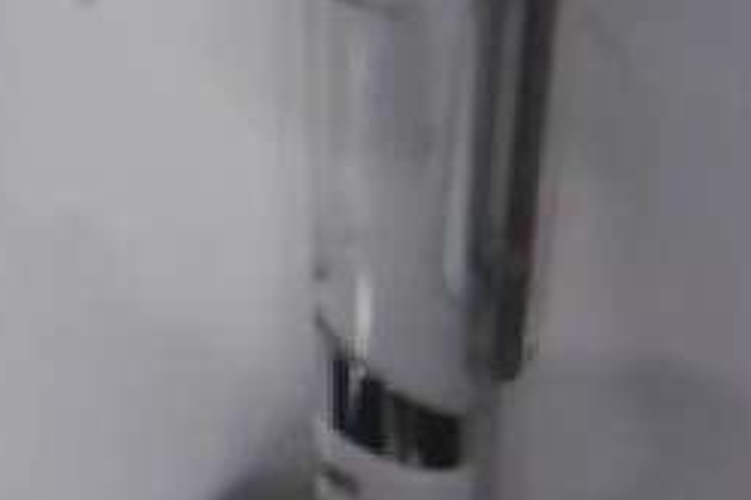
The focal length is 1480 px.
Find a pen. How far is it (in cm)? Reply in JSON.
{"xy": [404, 346], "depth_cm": 9.9}
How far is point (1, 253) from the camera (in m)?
0.107
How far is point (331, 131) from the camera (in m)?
0.094
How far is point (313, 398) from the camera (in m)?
0.111
